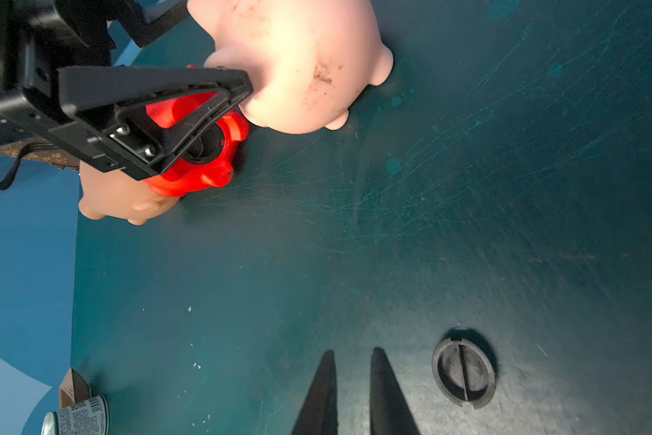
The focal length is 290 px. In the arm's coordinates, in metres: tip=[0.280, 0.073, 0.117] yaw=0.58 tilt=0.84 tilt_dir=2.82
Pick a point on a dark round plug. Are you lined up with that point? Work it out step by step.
Dark round plug: at (463, 372)
Where the gripper would land, going straight down: (445, 320)
Gap right in the image ≈ 0.010 m
Gap up in the image ≈ -0.026 m
Image right, in the arm's axes = (cos(yaw), sin(yaw)) = (cos(0.58), sin(0.58)) = (0.836, 0.548)
Image up, in the arm's axes = (-sin(yaw), cos(yaw)) = (-0.548, 0.836)
Move = gap right × image right + gap up × image up = 0.010 × (0.836, 0.548) + (-0.026) × (-0.548, 0.836) = (0.023, -0.016) m
Goal = tip + move = (0.280, 0.073) + (0.023, -0.016) = (0.303, 0.057) m
Length of the move = √(0.023² + (-0.016)²) = 0.028 m
Lined up (within 0.02 m)? 0.028 ≥ 0.02, so no
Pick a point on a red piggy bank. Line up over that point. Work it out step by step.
Red piggy bank: at (202, 173)
Where the gripper would land, going straight down: (445, 320)
Gap right in the image ≈ -0.233 m
Gap up in the image ≈ 0.117 m
Image right, in the arm's axes = (cos(yaw), sin(yaw)) = (cos(0.58), sin(0.58)) = (0.836, 0.548)
Image up, in the arm's axes = (-sin(yaw), cos(yaw)) = (-0.548, 0.836)
Move = gap right × image right + gap up × image up = -0.233 × (0.836, 0.548) + 0.117 × (-0.548, 0.836) = (-0.259, -0.030) m
Goal = tip + move = (0.280, 0.073) + (-0.259, -0.030) = (0.021, 0.043) m
Length of the move = √((-0.259)² + (-0.030)²) = 0.261 m
Lined up already (within 0.02 m)? 0.261 ≥ 0.02, so no
